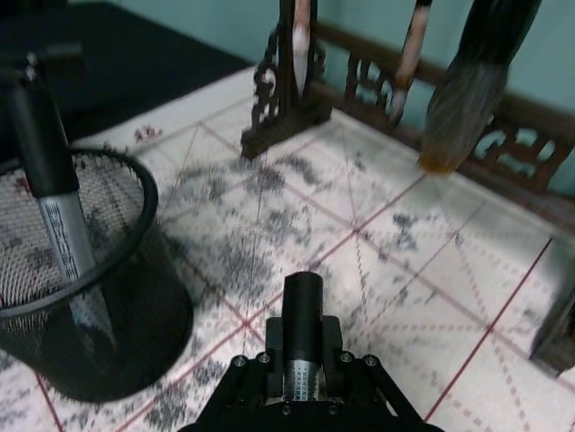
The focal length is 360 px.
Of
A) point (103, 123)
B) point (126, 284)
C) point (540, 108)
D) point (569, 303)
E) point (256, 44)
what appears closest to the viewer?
point (126, 284)

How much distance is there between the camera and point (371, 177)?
0.974ft

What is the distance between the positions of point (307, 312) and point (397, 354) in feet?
0.218

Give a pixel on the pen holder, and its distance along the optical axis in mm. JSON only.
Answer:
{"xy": [76, 286], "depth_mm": 115}

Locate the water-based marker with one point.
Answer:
[302, 307]

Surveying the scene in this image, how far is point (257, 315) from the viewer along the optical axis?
21.1 centimetres

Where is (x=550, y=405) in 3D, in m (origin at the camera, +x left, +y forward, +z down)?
(-0.131, 0.178, 0.094)

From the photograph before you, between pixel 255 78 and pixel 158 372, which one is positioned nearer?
pixel 158 372

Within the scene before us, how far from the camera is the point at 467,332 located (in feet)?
0.670

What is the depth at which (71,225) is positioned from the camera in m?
0.156

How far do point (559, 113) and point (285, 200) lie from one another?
174 mm

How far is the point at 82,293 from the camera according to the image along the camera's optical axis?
0.381 feet

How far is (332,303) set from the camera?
21.7cm

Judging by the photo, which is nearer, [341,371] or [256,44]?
[341,371]

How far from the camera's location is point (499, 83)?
0.537ft

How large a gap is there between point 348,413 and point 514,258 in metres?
0.190

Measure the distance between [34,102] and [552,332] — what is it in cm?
26.9

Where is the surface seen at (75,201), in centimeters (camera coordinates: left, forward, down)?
(9.4, 15.8, -0.6)

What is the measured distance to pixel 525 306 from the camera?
0.215 meters
